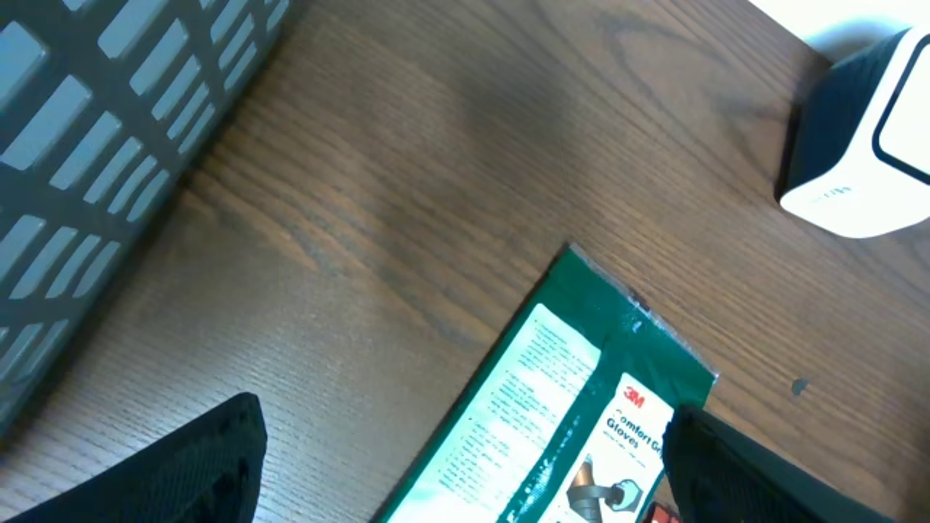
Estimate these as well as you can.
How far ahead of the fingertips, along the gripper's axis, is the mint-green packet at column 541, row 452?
Around 0.123 metres to go.
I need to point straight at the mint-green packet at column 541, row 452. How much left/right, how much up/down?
The move is 0.041 metres to the right and 0.143 metres down.
